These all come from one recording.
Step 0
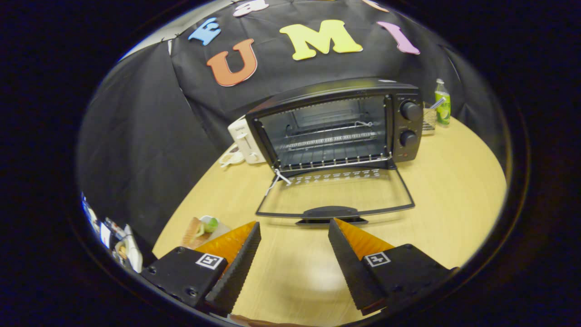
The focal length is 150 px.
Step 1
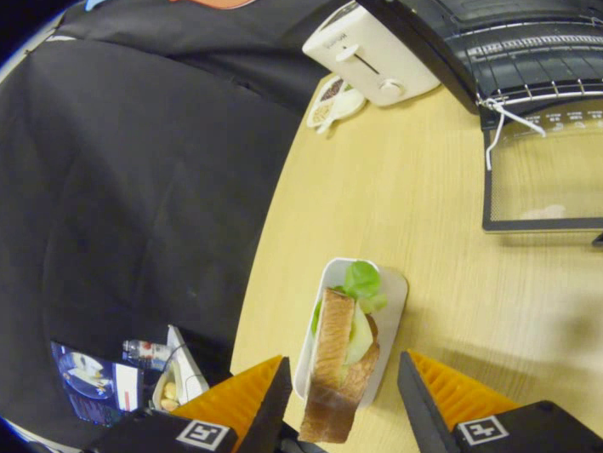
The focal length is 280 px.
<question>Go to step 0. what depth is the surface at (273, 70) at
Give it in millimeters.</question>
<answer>Approximately 560 mm.</answer>
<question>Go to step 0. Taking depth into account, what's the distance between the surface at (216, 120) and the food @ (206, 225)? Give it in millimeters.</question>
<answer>I'd say 802 mm.</answer>
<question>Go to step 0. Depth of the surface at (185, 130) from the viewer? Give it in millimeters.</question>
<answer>Roughly 693 mm from the viewpoint.</answer>
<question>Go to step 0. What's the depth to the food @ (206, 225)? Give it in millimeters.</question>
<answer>About 206 mm.</answer>
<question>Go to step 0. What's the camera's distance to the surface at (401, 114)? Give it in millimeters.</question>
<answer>It's roughly 196 mm from the lens.</answer>
